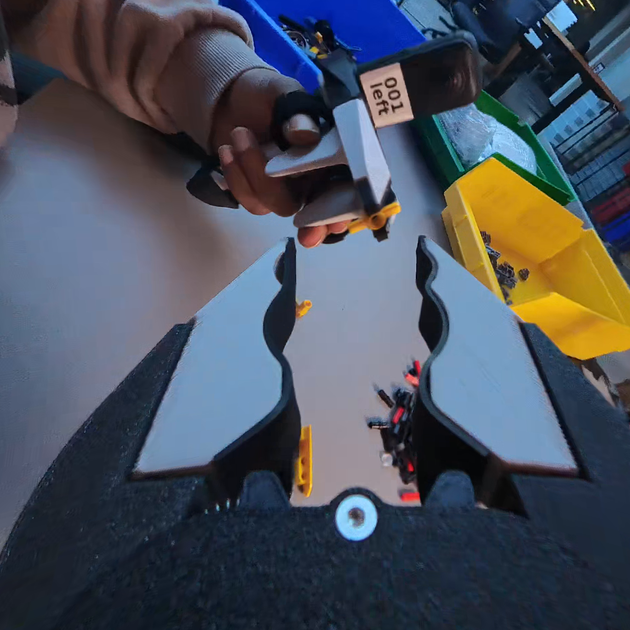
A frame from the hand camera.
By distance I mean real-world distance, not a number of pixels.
point-to-point distance pixel 546,240–pixel 415,308 - 0.36 meters.
pixel 71,492 z-depth - 0.07 meters.
distance camera to pixel 546,240 - 0.57 meters.
distance to pixel 184,78 minus distance to pixel 162,428 - 0.18 meters.
depth to pixel 345,409 - 0.28 meters.
camera depth of pixel 236,437 - 0.07 meters.
